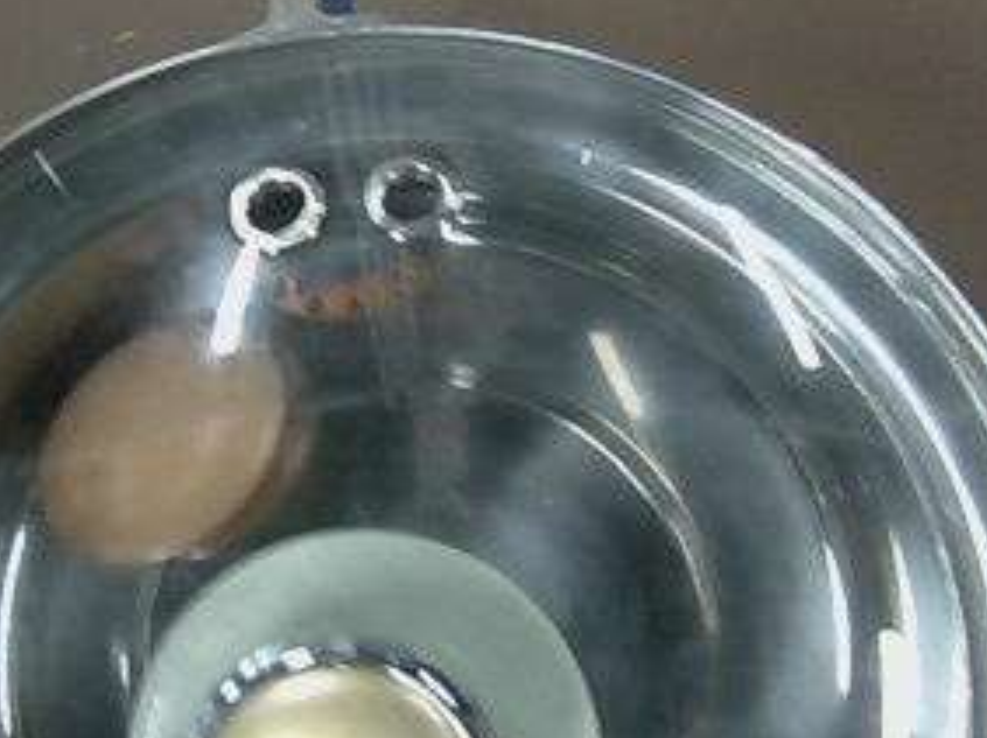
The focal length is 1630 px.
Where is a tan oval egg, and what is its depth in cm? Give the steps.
Pixel: (162, 449)
Edges: (121, 561), (202, 330)
Span in the image = √((202 − 121)² + (561 − 330)²) = 245 px
Physical span ≈ 5.3 cm
Distance = focal length × physical span / span in the image = 1630 × 5.3 / 245 = 35.3 cm
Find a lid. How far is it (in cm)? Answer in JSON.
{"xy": [316, 617], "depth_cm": 22.4}
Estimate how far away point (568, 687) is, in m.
0.243
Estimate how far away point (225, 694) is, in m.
0.217
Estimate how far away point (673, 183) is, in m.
0.283
